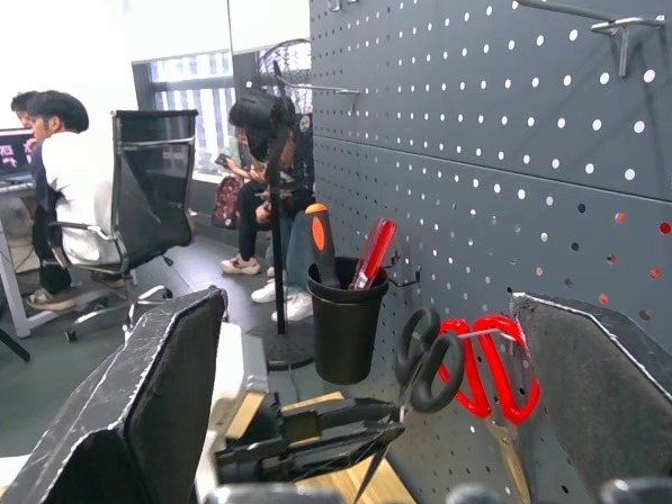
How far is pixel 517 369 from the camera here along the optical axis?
32.6cm

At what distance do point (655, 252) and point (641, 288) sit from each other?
22mm

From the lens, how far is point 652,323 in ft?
0.757

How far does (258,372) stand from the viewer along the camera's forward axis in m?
0.219

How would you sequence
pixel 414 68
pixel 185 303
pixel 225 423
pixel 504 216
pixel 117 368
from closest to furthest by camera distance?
pixel 117 368 → pixel 185 303 → pixel 225 423 → pixel 504 216 → pixel 414 68

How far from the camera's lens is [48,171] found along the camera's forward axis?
1.696 metres

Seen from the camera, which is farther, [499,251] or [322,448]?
[499,251]

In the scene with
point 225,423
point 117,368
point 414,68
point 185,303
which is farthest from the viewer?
point 414,68

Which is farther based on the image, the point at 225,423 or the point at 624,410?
the point at 225,423

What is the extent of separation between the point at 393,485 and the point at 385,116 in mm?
430

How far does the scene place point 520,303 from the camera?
4.02 inches

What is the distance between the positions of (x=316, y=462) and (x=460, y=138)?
10.11 inches

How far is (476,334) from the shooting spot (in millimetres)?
325

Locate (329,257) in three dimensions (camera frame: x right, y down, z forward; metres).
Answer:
(-0.007, 0.005, 0.442)

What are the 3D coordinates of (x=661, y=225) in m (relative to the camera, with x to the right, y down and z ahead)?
(0.163, -0.013, 0.219)

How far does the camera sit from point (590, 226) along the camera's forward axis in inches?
10.07

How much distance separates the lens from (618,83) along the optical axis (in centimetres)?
22.8

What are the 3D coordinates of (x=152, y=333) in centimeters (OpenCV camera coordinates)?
(-3.2, 1.4, 7.6)

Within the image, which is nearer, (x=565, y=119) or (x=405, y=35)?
(x=565, y=119)

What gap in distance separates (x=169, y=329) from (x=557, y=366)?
2.92 inches

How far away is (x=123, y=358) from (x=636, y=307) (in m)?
0.258

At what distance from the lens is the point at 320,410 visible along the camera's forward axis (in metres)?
0.269

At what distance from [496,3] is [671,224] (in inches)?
7.19
